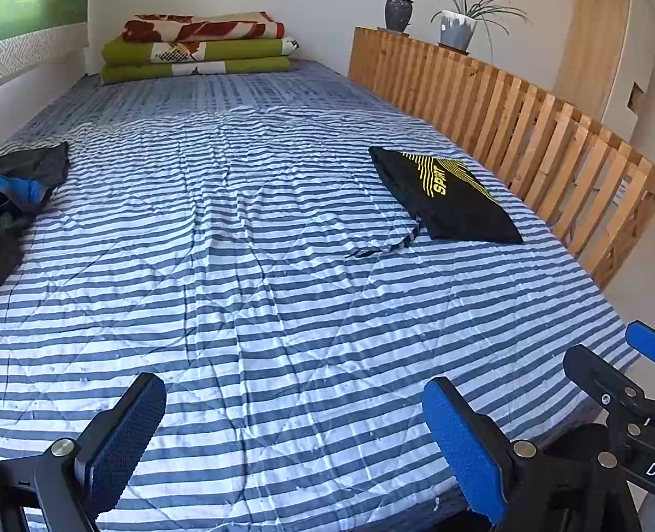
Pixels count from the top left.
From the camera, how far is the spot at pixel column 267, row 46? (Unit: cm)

The camera is 139.7 cm from the spot at pixel column 267, row 46.

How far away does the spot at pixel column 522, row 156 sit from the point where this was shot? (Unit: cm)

The camera is 80.5 cm from the spot at pixel column 522, row 156.

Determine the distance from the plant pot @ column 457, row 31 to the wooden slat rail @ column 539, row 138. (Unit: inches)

25.1 in or so.

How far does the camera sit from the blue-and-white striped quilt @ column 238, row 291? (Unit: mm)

Estimated at 420 mm.

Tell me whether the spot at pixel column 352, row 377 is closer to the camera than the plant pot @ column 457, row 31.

Yes.

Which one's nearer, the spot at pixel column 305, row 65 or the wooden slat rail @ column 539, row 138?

The wooden slat rail @ column 539, row 138, by the look of it.

